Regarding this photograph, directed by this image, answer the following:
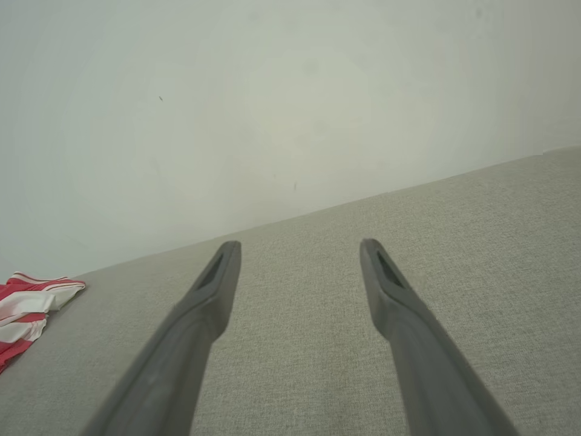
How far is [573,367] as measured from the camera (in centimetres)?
15.4

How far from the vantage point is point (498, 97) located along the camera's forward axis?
19.72 inches

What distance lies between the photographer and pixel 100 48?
579 mm

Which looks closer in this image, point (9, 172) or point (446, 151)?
point (446, 151)

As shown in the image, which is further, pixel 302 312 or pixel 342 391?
pixel 302 312

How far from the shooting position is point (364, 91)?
1.757 feet

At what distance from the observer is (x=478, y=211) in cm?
31.5

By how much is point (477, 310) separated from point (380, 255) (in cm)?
16.9

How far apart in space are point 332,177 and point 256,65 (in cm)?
24.5

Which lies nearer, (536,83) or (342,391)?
(342,391)

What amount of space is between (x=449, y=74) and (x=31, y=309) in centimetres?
76.0

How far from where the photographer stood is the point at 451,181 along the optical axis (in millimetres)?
412

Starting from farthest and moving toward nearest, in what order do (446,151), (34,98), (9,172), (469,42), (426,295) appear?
(9,172) > (34,98) > (446,151) > (469,42) > (426,295)

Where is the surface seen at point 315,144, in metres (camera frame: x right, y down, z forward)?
(0.049, -0.143, 0.587)

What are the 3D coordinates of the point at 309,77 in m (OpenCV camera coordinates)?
(0.035, -0.249, 0.542)

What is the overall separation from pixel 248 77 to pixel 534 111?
51.5 centimetres

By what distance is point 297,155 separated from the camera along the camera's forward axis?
601 millimetres

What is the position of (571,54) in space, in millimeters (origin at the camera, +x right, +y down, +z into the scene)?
(462, -272, 455)

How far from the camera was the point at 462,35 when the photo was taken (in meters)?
0.476

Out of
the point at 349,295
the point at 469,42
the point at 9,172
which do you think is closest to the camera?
the point at 349,295

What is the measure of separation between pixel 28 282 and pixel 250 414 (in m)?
0.508

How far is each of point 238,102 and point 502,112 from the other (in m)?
0.481

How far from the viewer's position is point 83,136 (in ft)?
2.155
